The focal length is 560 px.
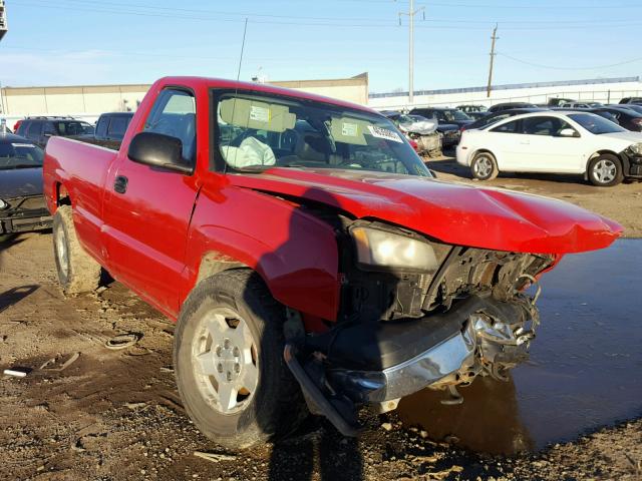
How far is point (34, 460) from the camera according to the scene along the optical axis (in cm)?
286

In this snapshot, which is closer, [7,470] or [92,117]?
[7,470]

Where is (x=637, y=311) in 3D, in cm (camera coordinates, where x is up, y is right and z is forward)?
(-64, 285, 506)

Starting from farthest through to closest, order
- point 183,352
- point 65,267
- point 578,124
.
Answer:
point 578,124 > point 65,267 > point 183,352

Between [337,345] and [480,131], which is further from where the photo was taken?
[480,131]

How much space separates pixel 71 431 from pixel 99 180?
2.06 metres

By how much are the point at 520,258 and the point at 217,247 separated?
61.1 inches

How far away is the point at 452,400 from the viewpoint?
3387mm

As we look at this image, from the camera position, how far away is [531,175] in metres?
15.0

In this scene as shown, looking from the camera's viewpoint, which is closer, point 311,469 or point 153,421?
point 311,469

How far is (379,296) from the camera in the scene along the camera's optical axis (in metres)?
2.60

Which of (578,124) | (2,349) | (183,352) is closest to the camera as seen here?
(183,352)

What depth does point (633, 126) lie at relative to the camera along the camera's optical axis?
54.1 ft

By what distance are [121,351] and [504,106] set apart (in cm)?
2680

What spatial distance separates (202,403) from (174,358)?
1.08 feet

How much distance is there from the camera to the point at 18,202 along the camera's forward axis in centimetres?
810

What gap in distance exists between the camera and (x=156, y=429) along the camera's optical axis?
3.13 metres

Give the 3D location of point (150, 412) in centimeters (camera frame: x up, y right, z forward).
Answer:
(-102, -101, 333)

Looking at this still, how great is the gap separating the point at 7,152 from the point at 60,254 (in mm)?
4835

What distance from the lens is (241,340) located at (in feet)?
9.26

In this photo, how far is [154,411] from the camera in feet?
11.0

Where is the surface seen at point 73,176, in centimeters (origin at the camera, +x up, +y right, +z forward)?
(58, -225, 512)

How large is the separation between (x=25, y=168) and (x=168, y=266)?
7019mm
